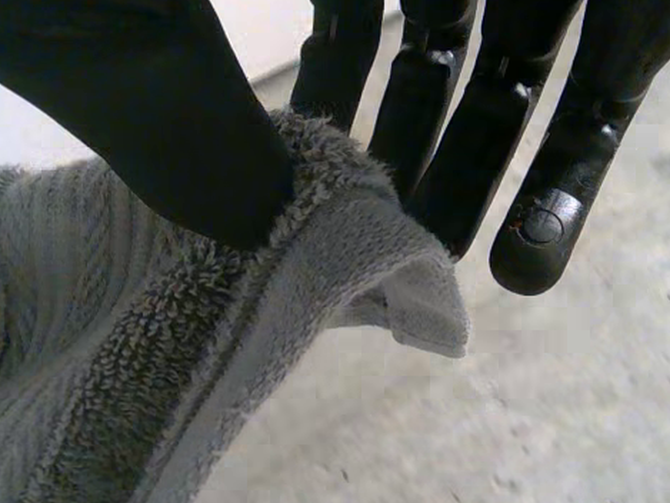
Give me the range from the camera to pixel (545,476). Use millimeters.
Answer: Around 589 mm.
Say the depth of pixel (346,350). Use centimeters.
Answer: Around 70.4 cm.
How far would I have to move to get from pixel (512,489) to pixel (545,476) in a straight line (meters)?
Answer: Around 0.039 m.
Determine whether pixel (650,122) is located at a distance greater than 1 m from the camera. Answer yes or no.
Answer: No.
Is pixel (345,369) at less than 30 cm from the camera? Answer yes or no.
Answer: No.
